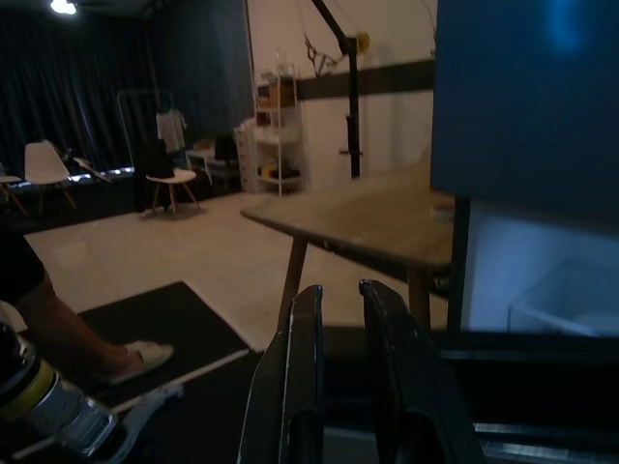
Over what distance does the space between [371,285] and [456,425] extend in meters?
0.040

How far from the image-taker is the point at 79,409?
0.434 meters

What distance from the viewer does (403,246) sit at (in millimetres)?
843

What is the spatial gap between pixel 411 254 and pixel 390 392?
758 millimetres

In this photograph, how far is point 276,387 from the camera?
6.9cm

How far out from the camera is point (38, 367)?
411mm

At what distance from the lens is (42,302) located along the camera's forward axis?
1060 millimetres

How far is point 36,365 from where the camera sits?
40.9 cm

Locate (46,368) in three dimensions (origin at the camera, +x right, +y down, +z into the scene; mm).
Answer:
(-286, 155, 422)

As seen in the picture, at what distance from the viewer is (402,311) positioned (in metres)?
0.086

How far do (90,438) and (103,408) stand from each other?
3.4 centimetres

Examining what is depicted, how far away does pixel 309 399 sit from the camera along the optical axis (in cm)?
6.6

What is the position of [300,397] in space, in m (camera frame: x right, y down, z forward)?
(-0.002, 0.029, 0.066)

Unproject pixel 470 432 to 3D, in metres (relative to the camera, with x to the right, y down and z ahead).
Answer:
(0.025, 0.032, 0.061)

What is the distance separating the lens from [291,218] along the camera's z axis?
1039mm
